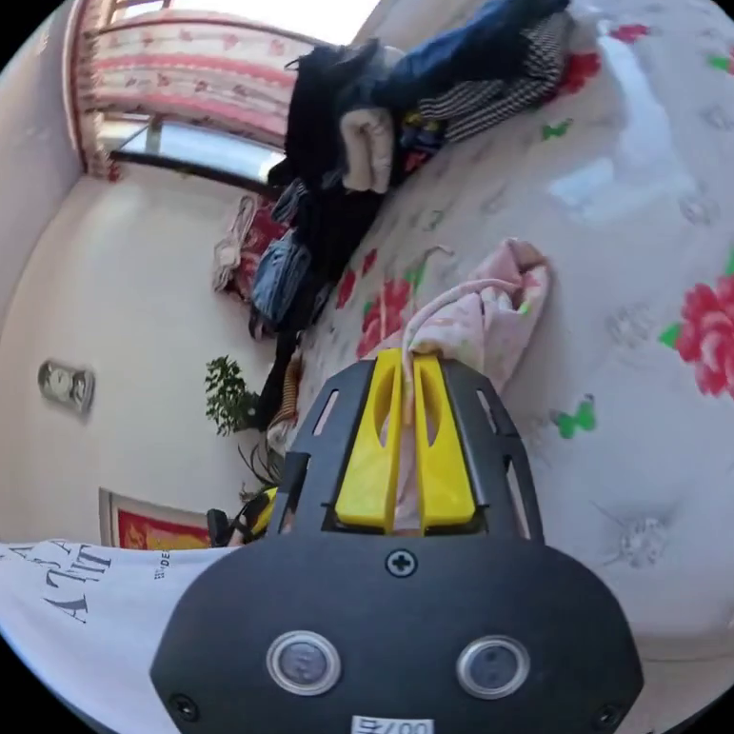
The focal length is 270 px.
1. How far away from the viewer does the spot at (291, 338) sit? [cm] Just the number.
147.8
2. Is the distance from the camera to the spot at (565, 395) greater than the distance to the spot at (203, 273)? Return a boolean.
false
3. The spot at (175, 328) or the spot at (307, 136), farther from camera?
spot at (175, 328)
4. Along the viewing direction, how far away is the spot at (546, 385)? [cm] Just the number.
19.2
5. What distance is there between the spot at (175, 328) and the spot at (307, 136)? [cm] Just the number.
176.4
